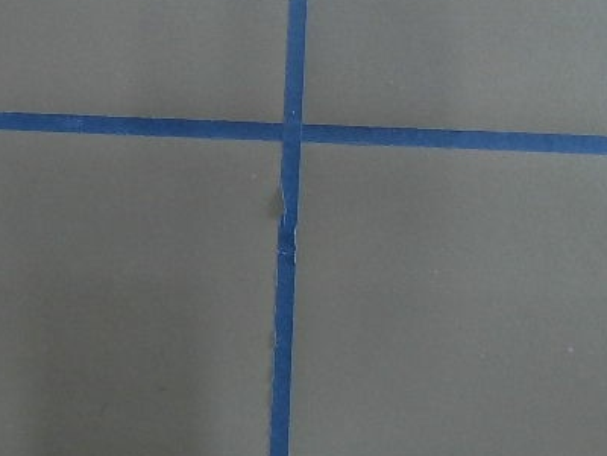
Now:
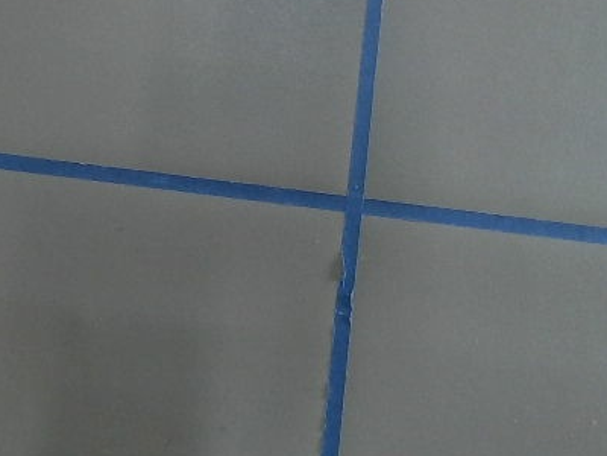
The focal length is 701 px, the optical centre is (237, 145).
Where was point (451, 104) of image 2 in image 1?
[395, 9]
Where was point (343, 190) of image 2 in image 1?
[279, 117]
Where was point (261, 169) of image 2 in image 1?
[186, 101]
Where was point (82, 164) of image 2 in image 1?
out of view
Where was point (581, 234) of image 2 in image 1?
[549, 145]
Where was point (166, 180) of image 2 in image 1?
[81, 121]
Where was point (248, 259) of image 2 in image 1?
[178, 201]
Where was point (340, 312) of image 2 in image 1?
[283, 252]
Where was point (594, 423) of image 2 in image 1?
[570, 350]
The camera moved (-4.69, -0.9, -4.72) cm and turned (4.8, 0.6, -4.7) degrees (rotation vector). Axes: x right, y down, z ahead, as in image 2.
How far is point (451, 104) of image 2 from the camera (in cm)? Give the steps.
In image 1: (395, 9)
Lens distortion: small
With the camera's turn undone = (395, 9) rotated by (-4.8, -0.6, 4.7) degrees = (394, 82)
Shift in x = 394 - 451 = -57 px
Pixels from centre = 394 - 237 = 157 px
Depth = (focal length * move right - pixels from centre * move ahead) / shift = (701 * (-4.69) - 157 * (-4.72)) / (-57) = (-3287.69 - (-741.04)) / (-57) = -2546.65 / (-57) = 44.7 cm
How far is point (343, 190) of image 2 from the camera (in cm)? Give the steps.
In image 1: (279, 117)
Lens distortion: small
With the camera's turn undone = (279, 117) rotated by (-4.8, -0.6, 4.7) degrees = (271, 179)
Shift in x = 271 - 343 = -72 px
Pixels from centre = 271 - 237 = 34 px
Depth = (focal length * move right - pixels from centre * move ahead) / shift = (701 * (-4.69) - 34 * (-4.72)) / (-72) = (-3287.69 - (-160.48)) / (-72) = -3127.21 / (-72) = 43.4 cm
